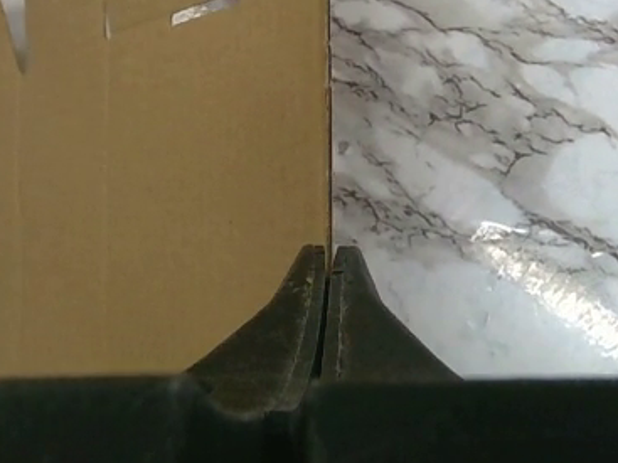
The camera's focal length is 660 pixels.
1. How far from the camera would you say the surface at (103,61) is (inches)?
Maybe 9.0 inches.
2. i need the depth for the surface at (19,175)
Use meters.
Looks like 0.248 meters.
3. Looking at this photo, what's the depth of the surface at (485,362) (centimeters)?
The surface at (485,362) sits about 29.0 centimeters away.
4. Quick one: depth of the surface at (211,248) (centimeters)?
20.1 centimeters.
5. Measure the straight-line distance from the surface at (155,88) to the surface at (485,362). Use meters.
They're about 0.180 meters apart.
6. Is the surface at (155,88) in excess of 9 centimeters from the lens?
Yes.
